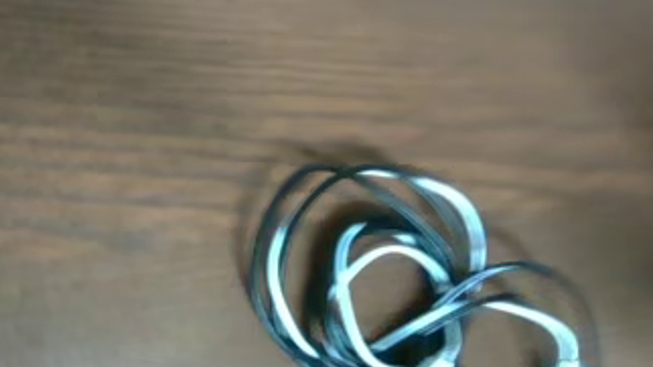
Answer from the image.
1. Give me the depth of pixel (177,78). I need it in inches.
12.9 in, roughly.
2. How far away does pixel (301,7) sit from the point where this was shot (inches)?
Looks like 14.6 in.
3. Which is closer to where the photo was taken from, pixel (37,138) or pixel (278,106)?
Pixel (37,138) is closer to the camera.
